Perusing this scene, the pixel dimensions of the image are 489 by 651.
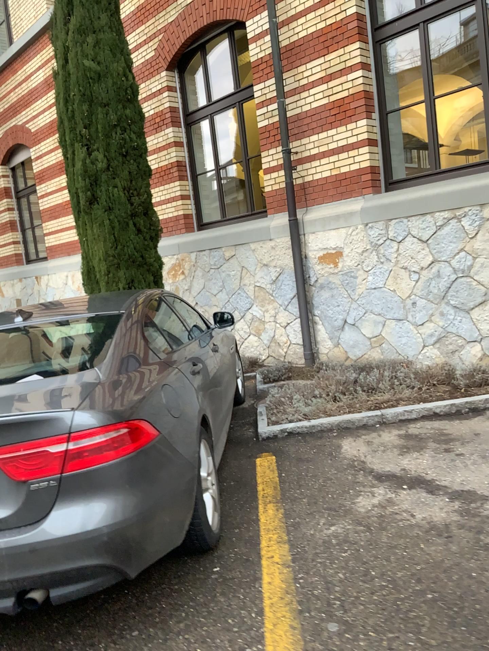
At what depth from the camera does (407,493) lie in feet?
10.1

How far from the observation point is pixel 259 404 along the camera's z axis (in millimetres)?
4793

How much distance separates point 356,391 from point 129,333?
2567mm

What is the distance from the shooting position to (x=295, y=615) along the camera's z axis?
2186mm

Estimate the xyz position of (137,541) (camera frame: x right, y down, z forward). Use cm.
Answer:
(-43, 90, 219)

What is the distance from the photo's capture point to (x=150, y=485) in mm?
2215

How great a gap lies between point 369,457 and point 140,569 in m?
1.79

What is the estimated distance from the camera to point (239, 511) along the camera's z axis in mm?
3172

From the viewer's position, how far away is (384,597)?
7.27 ft

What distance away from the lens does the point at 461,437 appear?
3.75 m

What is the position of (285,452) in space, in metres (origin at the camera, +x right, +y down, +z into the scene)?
(0.31, 1.00, 4.06)

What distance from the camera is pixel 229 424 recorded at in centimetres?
480

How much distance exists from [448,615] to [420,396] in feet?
8.98

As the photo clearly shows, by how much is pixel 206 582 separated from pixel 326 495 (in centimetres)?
98

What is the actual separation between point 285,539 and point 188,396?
89 cm

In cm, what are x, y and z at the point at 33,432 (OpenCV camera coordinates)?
(-80, 43, 206)

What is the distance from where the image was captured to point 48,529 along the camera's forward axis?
202 cm

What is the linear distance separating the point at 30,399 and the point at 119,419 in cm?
38
